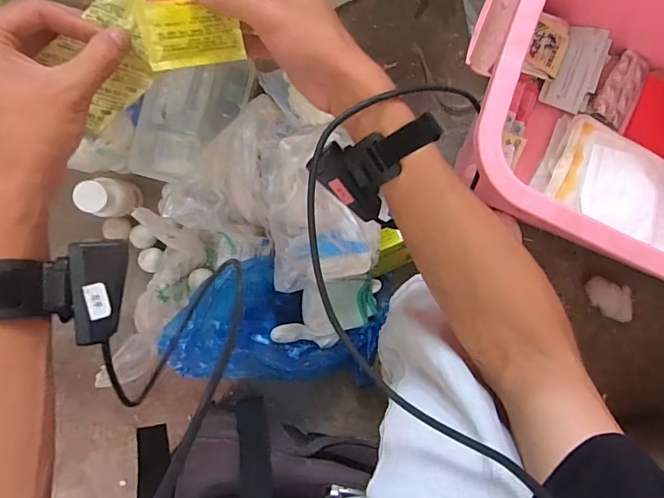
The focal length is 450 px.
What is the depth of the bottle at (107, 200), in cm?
52.9
